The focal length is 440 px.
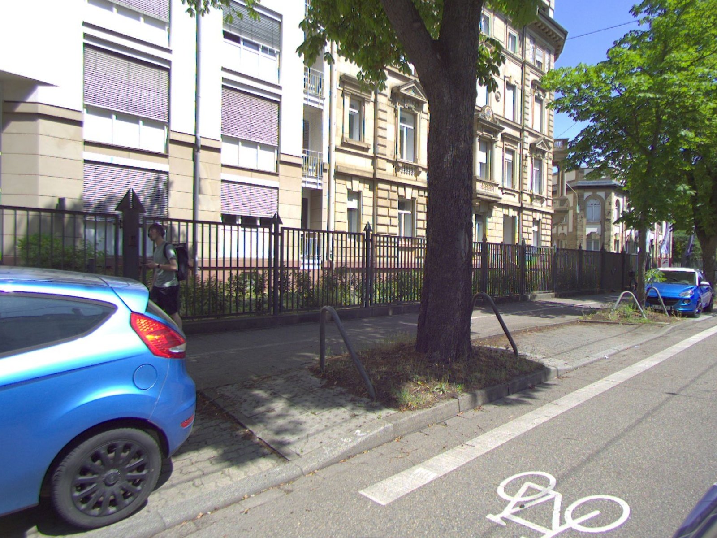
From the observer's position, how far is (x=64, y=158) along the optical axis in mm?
11580

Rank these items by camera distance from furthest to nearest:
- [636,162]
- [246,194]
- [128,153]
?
[246,194], [128,153], [636,162]

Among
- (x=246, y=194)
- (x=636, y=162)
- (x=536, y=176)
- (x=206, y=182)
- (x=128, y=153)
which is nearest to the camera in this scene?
(x=636, y=162)

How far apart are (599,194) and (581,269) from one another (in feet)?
74.1

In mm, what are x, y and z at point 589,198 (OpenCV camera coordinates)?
(20046, -5888, 38058)

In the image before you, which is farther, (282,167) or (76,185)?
(282,167)

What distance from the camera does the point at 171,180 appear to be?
43.8 feet

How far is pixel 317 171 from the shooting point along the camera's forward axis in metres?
16.9

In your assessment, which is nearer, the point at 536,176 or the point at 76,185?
the point at 76,185

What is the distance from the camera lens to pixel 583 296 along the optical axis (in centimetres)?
1755

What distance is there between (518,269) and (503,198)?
34.9 feet

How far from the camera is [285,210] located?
16.0m

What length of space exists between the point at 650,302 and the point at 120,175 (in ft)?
53.2

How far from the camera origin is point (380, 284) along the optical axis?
11.2 m

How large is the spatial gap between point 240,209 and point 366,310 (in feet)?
21.6

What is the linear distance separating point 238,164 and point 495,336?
1024 centimetres

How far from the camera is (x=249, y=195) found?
15061mm

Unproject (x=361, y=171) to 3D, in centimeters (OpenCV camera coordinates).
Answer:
(14, -385, 1818)

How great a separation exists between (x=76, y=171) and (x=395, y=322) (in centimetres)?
915

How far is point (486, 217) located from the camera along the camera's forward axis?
24.8 meters

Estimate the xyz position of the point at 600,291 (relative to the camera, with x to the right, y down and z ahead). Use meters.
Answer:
(11.20, 1.00, 20.27)

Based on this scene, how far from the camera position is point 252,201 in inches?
597
